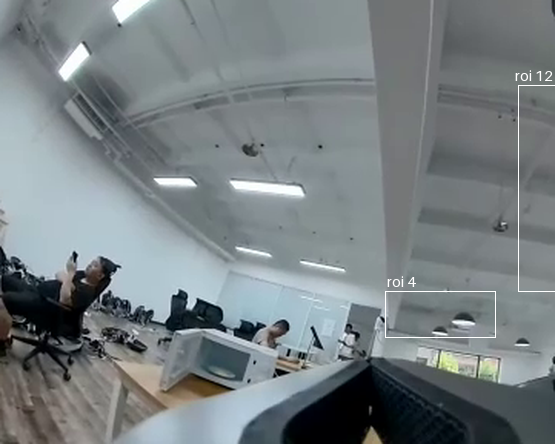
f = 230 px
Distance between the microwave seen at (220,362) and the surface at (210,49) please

3.11 m.

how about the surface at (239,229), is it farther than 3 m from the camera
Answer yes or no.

Yes.

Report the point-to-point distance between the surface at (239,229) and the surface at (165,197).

2.54 m.

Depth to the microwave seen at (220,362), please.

1.33 m.

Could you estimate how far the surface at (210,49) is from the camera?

2.56 m.

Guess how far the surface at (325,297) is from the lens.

6.07 m.

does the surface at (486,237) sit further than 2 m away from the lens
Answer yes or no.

Yes.

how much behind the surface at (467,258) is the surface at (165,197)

2.00 m.

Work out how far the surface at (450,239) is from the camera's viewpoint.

3.62 m.

